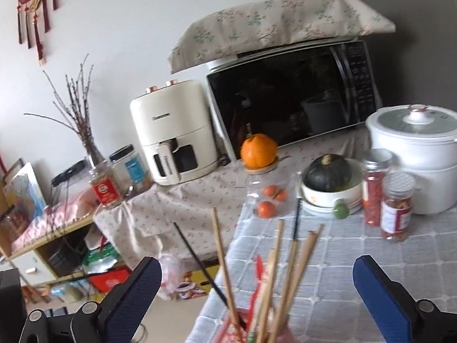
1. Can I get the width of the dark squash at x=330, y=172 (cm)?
About 10.8 centimeters
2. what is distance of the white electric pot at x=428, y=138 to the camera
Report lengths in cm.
About 29.8 centimeters
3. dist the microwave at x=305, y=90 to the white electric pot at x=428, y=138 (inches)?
About 13.5 inches
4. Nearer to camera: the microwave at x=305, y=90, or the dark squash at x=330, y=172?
The dark squash
